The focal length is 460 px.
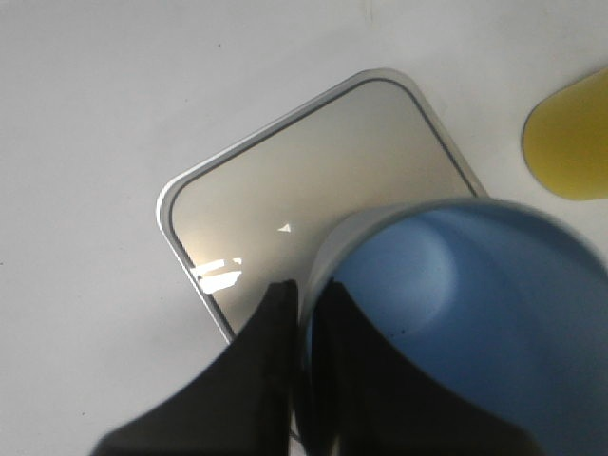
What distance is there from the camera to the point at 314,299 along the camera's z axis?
0.113m

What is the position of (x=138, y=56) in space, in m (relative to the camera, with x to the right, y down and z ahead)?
(-0.091, -0.083, 0.258)

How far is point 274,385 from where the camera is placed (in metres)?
0.073

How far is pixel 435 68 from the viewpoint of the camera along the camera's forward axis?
270 mm

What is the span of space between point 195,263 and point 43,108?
12.5 centimetres

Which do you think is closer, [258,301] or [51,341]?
[258,301]

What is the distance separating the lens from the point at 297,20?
267 millimetres

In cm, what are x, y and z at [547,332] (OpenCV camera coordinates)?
(8.0, 4.2, 15.5)

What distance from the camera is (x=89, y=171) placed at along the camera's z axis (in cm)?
24.9

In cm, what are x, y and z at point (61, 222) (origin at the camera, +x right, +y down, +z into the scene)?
(-12.7, 0.8, 24.6)

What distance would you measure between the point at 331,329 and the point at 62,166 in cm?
20.9

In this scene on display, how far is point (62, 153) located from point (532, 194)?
0.260m

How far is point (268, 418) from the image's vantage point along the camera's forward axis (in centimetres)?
6.4

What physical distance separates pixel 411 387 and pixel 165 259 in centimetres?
19.8

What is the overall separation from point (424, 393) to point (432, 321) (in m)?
0.129

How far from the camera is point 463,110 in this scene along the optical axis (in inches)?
10.55

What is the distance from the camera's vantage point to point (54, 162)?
0.248 metres

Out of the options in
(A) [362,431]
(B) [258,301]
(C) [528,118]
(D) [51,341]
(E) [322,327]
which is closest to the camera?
(A) [362,431]

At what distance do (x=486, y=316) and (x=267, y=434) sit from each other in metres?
0.135

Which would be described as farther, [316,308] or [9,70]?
[9,70]

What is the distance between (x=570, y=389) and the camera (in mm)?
142

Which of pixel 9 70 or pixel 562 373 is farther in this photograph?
pixel 9 70

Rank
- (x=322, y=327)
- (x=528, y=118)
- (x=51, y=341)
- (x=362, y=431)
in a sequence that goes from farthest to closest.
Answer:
(x=528, y=118) > (x=51, y=341) > (x=322, y=327) > (x=362, y=431)
